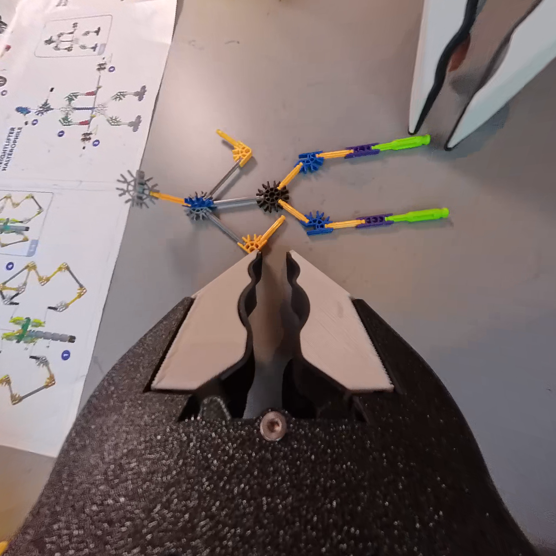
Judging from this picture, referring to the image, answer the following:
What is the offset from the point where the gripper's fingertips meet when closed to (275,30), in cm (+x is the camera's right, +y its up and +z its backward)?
(-0.2, 19.4, -4.4)

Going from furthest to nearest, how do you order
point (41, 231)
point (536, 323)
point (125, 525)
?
point (41, 231) > point (536, 323) > point (125, 525)

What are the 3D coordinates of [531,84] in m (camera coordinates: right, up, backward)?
(0.173, 0.132, -0.159)

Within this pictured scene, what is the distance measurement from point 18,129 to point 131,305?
20.5 cm

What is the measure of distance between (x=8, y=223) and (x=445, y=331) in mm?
326

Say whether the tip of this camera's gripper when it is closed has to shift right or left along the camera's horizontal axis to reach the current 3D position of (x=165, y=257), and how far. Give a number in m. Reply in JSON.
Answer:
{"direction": "left", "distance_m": 0.081}

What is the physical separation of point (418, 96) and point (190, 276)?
0.602ft

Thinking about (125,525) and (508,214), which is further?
(508,214)

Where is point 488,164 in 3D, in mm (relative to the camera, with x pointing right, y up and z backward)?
(137, 74, -152)

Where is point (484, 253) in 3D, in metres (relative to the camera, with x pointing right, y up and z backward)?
(0.124, 0.015, -0.141)

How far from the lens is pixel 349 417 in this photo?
2.41 inches

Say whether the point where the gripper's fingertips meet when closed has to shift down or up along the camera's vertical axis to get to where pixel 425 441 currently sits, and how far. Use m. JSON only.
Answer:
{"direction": "down", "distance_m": 0.052}

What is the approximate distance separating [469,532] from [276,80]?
0.251 m

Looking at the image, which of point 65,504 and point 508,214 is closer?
point 65,504

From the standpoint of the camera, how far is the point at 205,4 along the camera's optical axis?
21.3 cm

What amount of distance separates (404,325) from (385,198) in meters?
0.083

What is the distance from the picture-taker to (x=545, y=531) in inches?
4.37

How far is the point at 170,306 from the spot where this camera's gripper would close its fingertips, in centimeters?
8.0

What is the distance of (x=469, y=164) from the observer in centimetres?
15.3

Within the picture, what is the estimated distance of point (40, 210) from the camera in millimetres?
187

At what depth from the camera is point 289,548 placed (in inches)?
1.46

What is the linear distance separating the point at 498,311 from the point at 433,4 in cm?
16.5

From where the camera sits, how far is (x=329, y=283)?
0.106 meters

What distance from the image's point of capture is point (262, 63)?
0.191m

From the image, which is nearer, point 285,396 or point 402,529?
point 402,529

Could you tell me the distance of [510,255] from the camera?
0.139 m

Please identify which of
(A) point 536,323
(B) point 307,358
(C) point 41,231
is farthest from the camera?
(C) point 41,231
